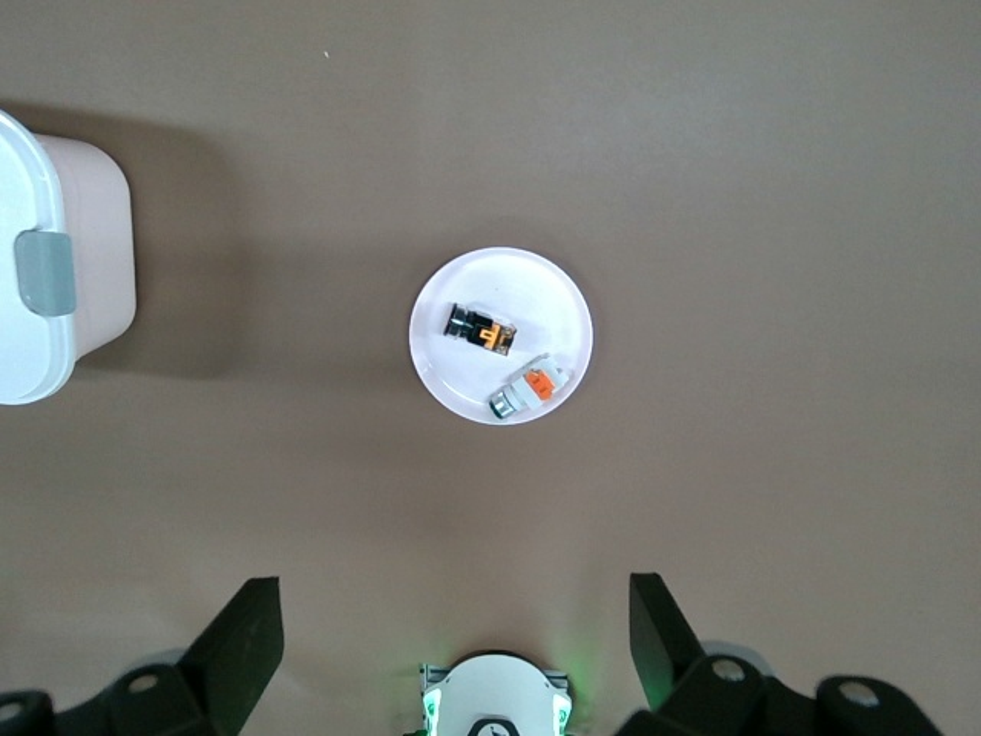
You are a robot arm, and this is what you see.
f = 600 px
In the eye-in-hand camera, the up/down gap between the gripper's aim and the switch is five centimetres up.
